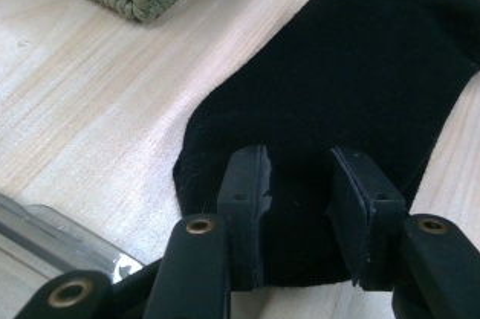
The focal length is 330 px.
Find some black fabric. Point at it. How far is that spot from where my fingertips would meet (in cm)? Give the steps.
Where the fingertips would meet: at (296, 171), depth: about 11.2 cm
Black fabric: at (352, 83), depth: about 12.3 cm
Ahead = object depth - fingertip depth = 12.3 - 11.2 = 1.1 cm
Right of the fingertips: about 2.2 cm
Down from the fingertips: about -3.2 cm
Total distance = sqrt(ahead^2 + right^2 + down^2) = sqrt(1.1^2 + 2.2^2 + (-3.2)^2) = 4.0 cm
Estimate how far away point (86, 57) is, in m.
0.128
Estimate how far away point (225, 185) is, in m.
0.077
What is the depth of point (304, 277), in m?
0.089
